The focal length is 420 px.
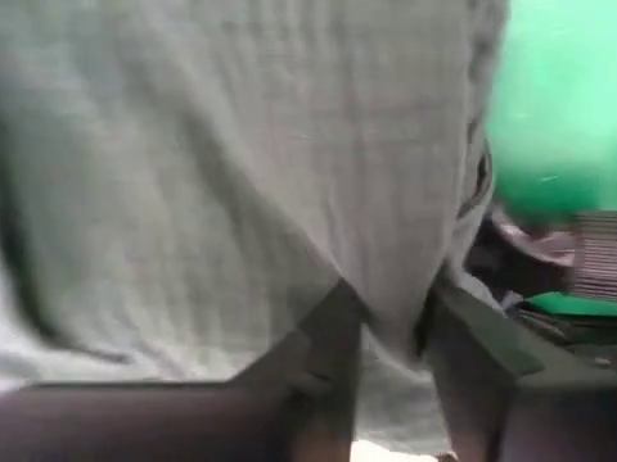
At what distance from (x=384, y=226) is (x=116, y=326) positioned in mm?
109

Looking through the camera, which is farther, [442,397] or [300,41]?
[300,41]

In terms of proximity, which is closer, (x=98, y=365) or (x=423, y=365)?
(x=423, y=365)

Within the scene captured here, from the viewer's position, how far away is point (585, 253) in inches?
5.47

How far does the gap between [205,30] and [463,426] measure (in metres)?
0.125

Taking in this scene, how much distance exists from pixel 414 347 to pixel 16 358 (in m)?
0.167

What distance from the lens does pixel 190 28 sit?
128 millimetres

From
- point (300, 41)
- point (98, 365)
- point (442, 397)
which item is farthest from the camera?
point (98, 365)

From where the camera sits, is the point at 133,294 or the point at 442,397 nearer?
the point at 442,397

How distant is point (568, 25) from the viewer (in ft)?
0.413

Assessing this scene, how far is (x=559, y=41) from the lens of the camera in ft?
0.422

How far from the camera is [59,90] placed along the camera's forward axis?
141 millimetres

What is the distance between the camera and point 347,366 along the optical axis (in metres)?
0.072

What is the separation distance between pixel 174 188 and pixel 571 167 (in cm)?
14.3

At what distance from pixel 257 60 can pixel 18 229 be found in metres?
0.110

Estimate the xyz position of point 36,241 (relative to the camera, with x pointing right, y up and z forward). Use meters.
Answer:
(-0.099, -0.004, 0.162)

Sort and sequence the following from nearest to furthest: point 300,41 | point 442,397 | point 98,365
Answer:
point 442,397 → point 300,41 → point 98,365

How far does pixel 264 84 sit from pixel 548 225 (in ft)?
0.364

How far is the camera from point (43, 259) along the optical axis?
0.164m

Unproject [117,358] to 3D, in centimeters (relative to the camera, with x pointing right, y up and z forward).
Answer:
(-7.3, -4.9, 16.6)

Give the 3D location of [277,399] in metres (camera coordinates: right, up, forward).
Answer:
(-0.003, -0.014, 0.035)

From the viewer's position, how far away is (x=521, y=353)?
0.203 ft

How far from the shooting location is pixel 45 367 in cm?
17.9
